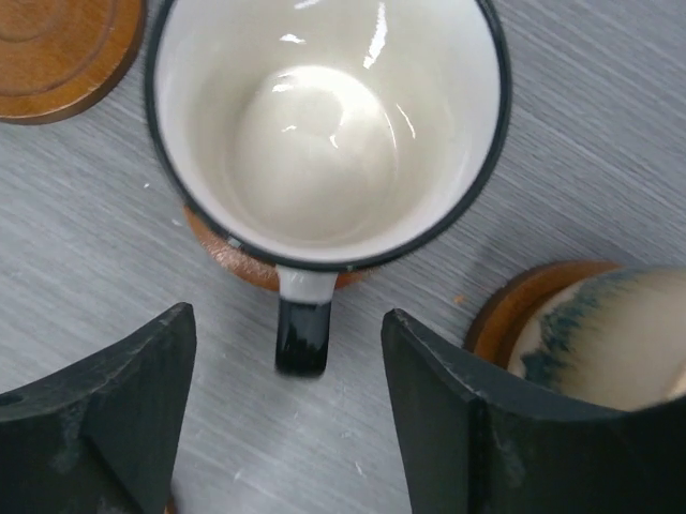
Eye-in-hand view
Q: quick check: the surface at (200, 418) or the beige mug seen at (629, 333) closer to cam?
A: the beige mug seen at (629, 333)
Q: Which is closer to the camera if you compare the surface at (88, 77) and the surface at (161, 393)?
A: the surface at (161, 393)
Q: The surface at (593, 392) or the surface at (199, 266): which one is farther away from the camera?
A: the surface at (199, 266)
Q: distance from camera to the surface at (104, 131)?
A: 20.1 cm
